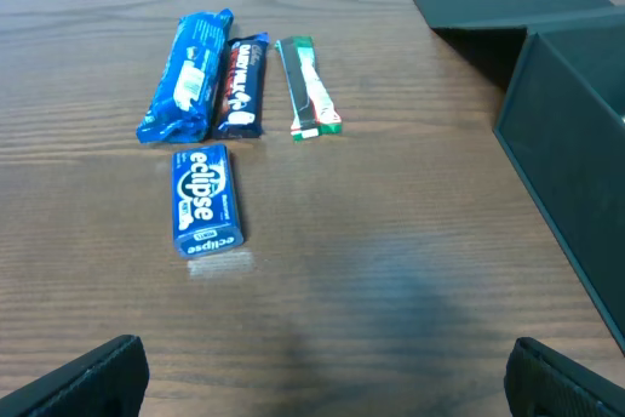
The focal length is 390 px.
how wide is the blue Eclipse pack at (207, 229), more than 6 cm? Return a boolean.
false
